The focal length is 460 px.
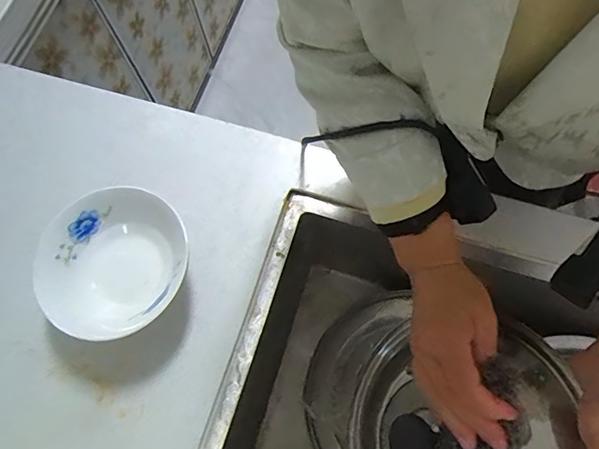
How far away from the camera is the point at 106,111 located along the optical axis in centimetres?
60.7

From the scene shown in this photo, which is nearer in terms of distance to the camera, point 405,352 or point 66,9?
point 405,352

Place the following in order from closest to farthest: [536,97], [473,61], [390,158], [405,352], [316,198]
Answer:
[473,61] < [536,97] < [390,158] < [405,352] < [316,198]

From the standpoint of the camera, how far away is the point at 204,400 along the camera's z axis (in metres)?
0.488

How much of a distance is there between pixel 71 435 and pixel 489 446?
1.334 feet

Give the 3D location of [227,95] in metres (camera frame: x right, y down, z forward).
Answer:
(-0.235, -0.422, 1.519)

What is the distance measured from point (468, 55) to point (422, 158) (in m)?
0.133

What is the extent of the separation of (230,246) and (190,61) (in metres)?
1.014

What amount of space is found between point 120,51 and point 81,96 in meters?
0.495

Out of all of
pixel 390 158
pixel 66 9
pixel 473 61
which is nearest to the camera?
pixel 473 61

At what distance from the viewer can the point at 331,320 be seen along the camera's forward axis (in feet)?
2.381

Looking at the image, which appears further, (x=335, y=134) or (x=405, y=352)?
(x=405, y=352)

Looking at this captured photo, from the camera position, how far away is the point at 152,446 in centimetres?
48.1

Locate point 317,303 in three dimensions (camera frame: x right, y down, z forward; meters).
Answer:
(0.028, 0.124, 0.730)

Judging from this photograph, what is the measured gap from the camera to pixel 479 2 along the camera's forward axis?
0.224 metres

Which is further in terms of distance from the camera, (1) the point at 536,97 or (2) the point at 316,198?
(2) the point at 316,198

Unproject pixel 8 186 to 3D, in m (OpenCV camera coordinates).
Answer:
(-0.368, -0.049, 0.586)

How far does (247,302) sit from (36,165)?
12.99 inches

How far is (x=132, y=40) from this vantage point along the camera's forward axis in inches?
42.32

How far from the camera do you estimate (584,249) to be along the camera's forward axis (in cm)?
35.8

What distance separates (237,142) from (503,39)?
39.7 cm

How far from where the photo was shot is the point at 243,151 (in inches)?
23.03

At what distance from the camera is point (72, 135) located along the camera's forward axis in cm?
59.8
